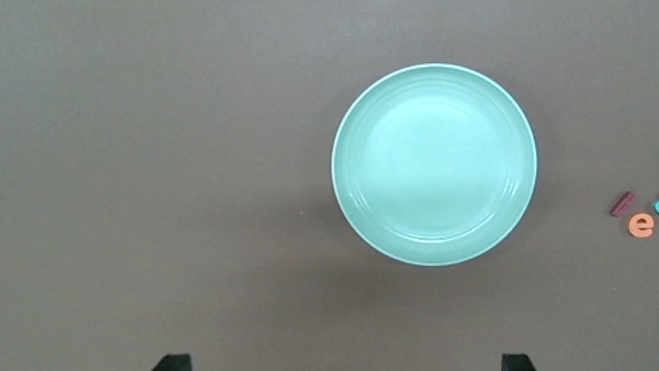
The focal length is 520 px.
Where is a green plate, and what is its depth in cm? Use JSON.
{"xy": [434, 166], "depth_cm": 52.1}
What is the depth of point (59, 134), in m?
0.529
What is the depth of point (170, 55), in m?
0.514
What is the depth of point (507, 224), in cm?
50.9
